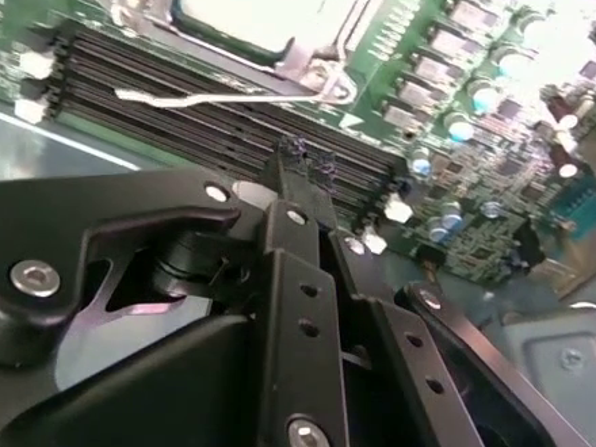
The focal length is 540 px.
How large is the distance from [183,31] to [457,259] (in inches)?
6.24

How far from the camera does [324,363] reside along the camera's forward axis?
3.02 inches

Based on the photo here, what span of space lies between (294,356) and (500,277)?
0.684 feet

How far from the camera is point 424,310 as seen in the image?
0.116 metres

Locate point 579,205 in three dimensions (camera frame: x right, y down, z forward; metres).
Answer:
(0.111, -0.007, 0.223)

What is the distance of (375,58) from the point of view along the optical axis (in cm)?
19.3

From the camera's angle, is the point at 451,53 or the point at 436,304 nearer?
the point at 436,304

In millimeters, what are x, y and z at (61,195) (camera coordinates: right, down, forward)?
(-39, -5, 85)

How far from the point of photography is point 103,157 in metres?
0.217

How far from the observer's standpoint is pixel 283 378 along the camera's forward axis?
0.070 meters

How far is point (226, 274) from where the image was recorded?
0.111m

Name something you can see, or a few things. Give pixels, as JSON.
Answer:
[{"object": "thin wire locking lever", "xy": [225, 98]}]

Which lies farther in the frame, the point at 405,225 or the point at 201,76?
the point at 405,225

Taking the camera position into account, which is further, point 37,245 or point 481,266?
point 481,266

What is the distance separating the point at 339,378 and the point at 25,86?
16.8cm

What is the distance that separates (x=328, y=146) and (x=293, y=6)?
2.39 inches

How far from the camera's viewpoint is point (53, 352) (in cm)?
7.1

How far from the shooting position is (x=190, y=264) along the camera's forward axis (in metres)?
0.106
